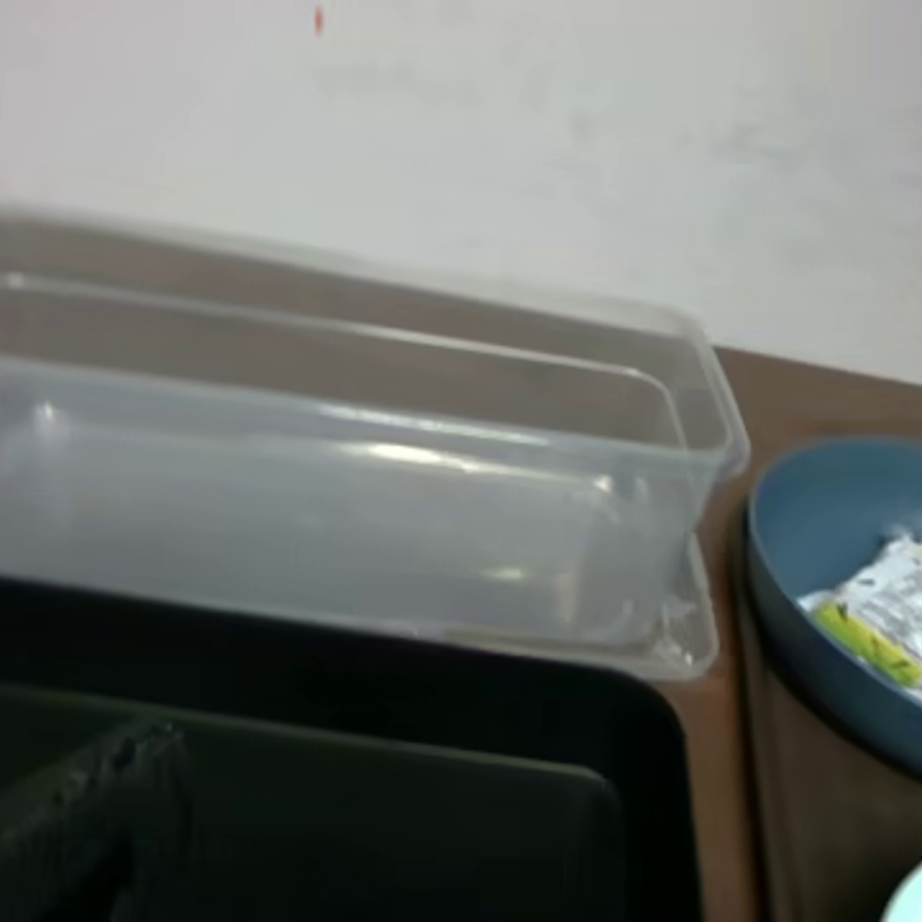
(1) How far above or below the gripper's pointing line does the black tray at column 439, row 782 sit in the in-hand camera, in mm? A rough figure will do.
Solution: Down 146 millimetres.
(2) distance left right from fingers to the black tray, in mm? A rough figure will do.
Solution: Left 42 millimetres.
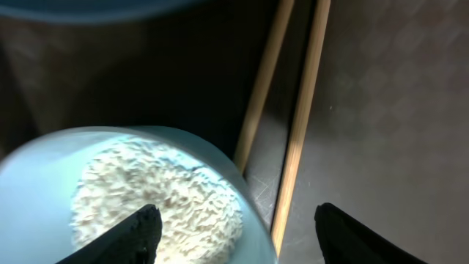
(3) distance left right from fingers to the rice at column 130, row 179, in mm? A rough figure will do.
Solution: Left 55 millimetres.
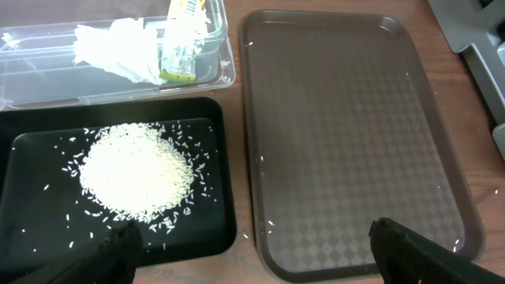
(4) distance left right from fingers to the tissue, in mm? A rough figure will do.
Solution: Left 187 millimetres.
